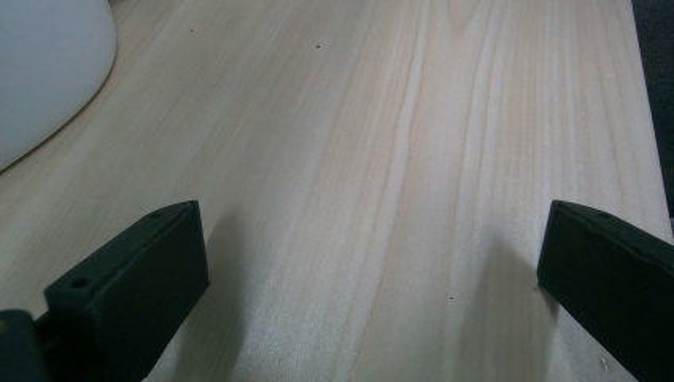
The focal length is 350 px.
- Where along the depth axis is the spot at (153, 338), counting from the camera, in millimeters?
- around 65 millimeters
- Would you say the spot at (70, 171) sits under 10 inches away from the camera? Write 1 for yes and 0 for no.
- 1
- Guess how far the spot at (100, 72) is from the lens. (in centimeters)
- around 12.3 centimeters
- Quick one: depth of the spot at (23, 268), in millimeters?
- around 97 millimeters
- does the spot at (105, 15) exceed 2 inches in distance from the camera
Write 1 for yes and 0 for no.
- 1
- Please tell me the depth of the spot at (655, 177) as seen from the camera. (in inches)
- around 4.4 inches
